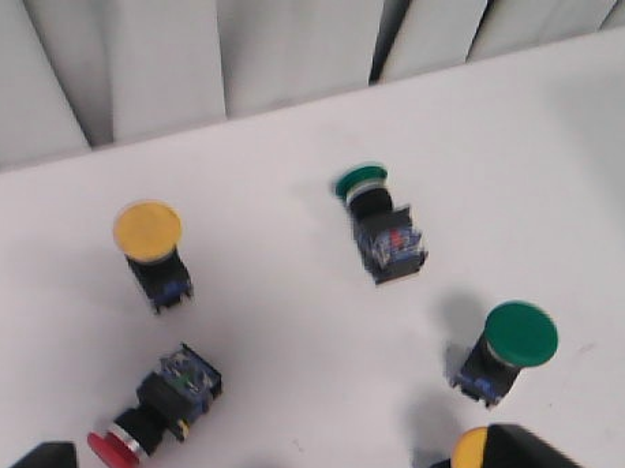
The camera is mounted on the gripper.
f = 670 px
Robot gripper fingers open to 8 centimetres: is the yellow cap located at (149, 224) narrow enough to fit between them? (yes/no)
yes
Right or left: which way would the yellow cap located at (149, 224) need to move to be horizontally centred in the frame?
right
